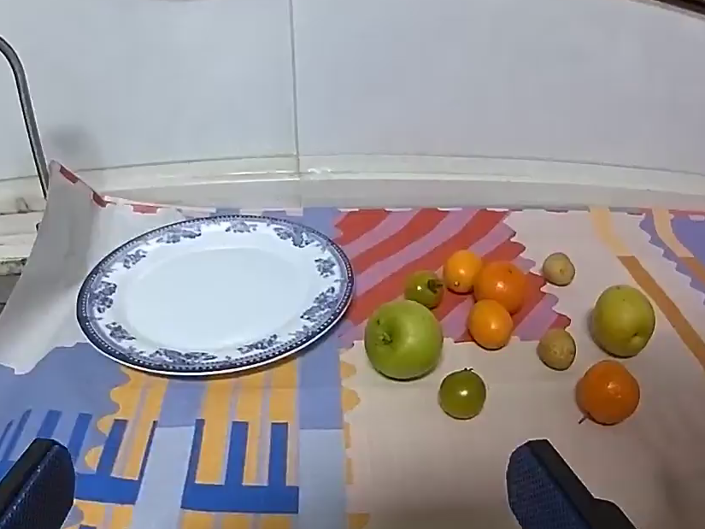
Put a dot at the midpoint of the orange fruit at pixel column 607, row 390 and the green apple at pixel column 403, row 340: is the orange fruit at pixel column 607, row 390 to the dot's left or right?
right
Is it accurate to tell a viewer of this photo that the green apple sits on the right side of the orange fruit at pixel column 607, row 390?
no
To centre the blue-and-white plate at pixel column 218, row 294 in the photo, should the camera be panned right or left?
left
